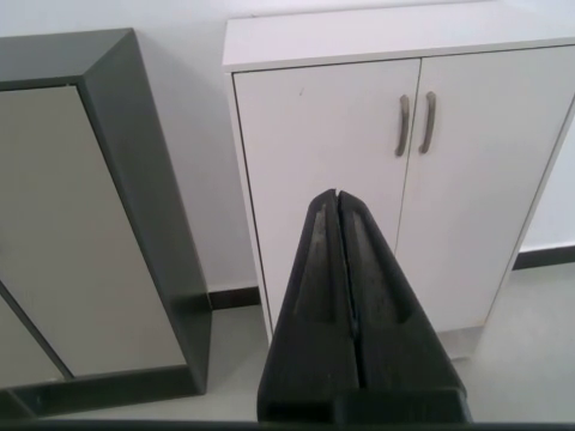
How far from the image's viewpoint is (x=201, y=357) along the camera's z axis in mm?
834

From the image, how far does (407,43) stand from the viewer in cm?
46.7

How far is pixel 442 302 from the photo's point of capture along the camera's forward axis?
0.724 m

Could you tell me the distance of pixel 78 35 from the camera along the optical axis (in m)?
0.613

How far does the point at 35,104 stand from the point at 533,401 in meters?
0.987

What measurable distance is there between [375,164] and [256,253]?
224 millimetres

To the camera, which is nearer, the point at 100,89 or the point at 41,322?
the point at 100,89

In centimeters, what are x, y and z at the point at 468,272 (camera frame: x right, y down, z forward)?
(32.3, 10.1, 67.9)

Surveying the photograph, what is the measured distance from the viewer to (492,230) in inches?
24.64

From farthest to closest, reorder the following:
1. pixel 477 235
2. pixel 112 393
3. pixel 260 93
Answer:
pixel 112 393
pixel 477 235
pixel 260 93

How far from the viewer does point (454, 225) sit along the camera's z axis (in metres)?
0.611

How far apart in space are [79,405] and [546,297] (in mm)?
1105

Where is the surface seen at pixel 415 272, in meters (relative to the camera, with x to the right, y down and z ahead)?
(0.220, 0.098, 0.661)

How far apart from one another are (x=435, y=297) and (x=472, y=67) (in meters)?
0.419

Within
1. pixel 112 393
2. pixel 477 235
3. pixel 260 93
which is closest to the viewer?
pixel 260 93

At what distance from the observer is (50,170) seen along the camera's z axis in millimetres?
497

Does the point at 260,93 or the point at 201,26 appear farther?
the point at 201,26

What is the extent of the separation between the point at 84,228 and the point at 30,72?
0.665 ft

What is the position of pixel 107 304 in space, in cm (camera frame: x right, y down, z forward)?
(-29.0, 14.4, 64.0)

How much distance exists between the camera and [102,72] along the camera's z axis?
0.497 metres

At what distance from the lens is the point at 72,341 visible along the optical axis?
68.3 cm

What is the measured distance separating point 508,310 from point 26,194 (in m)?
1.001
